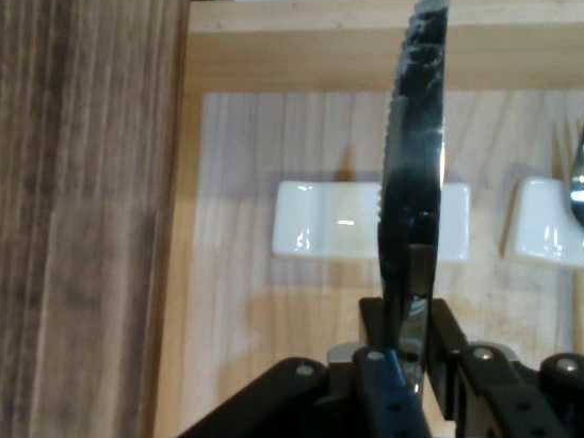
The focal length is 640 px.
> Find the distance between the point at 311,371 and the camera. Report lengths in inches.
5.3 inches
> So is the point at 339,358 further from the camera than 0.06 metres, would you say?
yes
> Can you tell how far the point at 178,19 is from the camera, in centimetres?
28.6 centimetres
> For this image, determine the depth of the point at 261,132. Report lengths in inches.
14.9 inches
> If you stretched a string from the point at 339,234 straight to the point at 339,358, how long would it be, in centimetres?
19.9 centimetres
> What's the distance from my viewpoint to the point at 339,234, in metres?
0.344 metres
